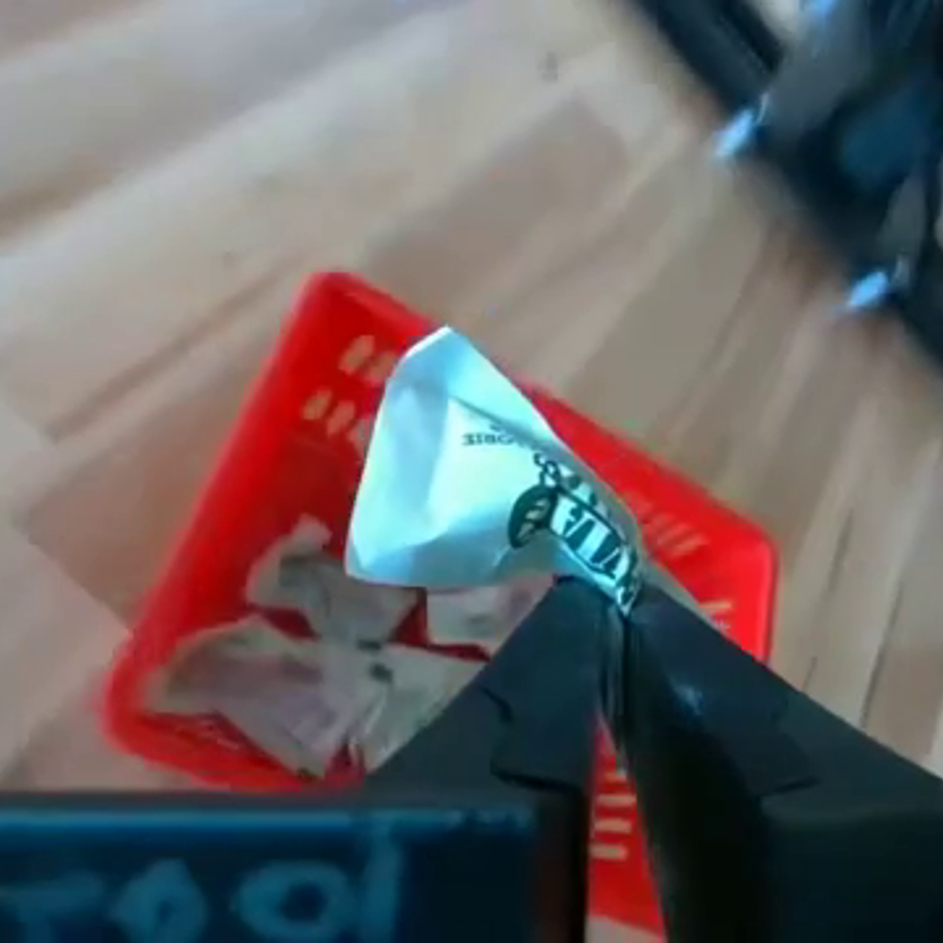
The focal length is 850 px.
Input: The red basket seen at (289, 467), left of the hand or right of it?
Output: left
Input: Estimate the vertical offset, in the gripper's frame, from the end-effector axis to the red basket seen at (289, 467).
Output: down 2.2 cm
